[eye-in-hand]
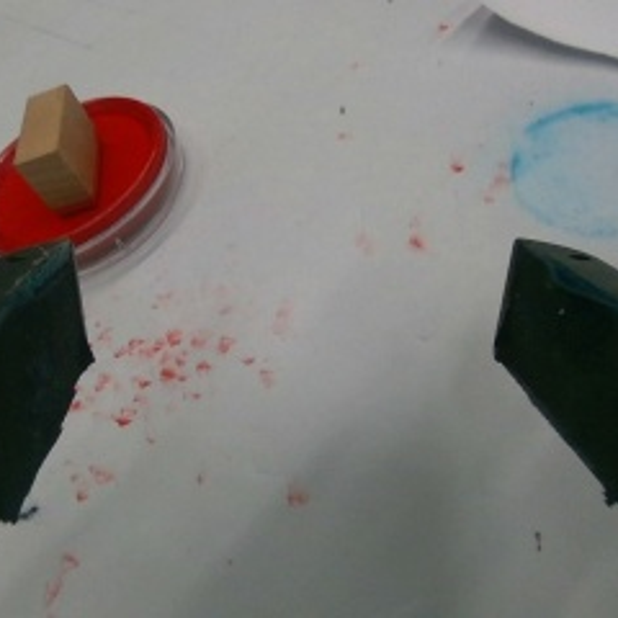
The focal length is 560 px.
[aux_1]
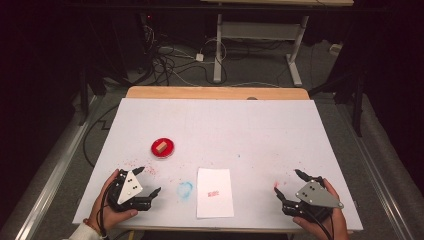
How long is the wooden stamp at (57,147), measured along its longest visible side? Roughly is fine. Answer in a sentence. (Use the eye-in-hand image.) Based on the photo, the length of the wooden stamp at (57,147) is estimated at 4 cm.
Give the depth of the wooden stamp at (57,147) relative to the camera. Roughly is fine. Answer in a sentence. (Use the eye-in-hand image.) The photo places the wooden stamp at (57,147) at a depth of 16 cm.
